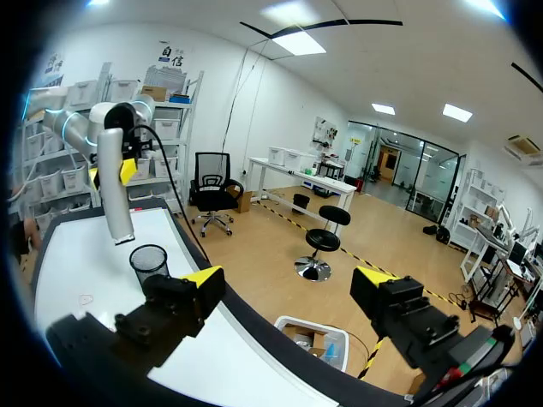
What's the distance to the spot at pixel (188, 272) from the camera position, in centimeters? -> I'd estimate 40.4 cm.
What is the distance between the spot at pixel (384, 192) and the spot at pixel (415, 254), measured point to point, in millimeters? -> My estimate is 3323 mm.
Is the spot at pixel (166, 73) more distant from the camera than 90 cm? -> yes
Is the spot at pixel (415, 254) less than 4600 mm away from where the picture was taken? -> yes
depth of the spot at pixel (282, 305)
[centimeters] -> Looks like 120.3 cm.
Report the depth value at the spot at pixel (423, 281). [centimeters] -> I'd estimate 144.7 cm.
